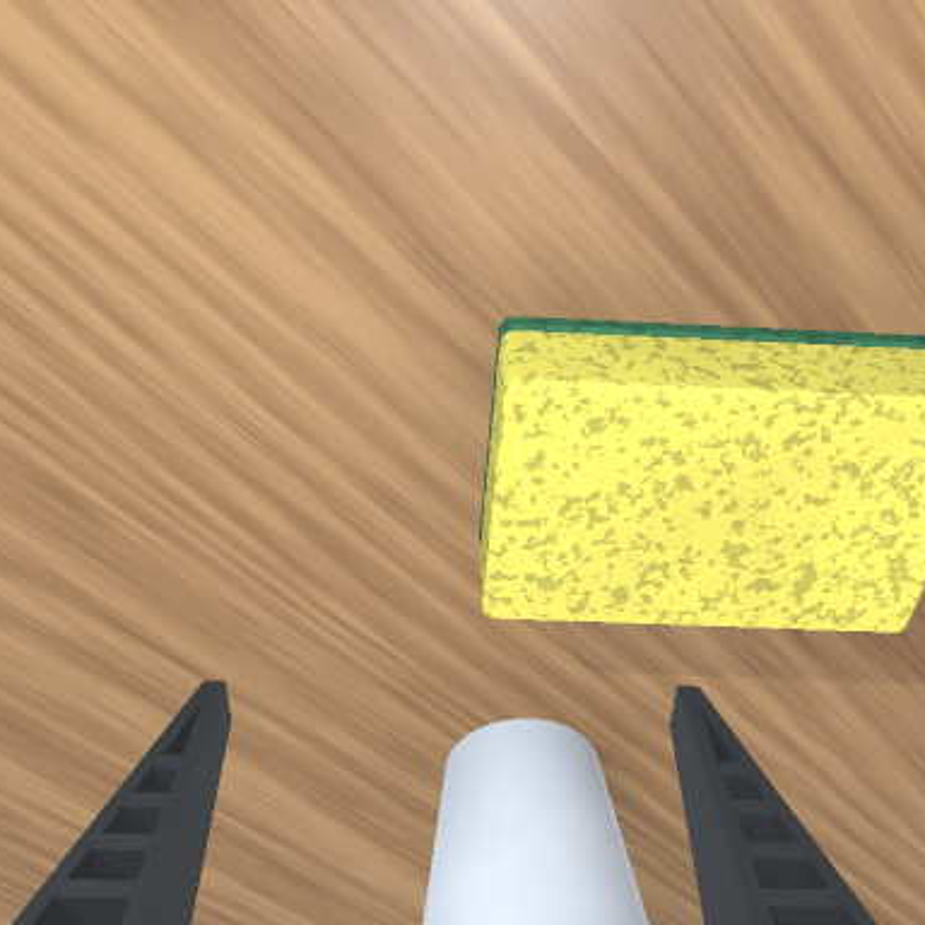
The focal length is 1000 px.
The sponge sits 11.1 centimeters from the gripper's fingertips.
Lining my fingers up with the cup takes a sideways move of 2.1 centimeters right.
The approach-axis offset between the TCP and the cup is 8.1 centimeters.
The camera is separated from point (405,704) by 32.0 centimeters.
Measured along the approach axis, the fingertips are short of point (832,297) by 12.1 centimeters.
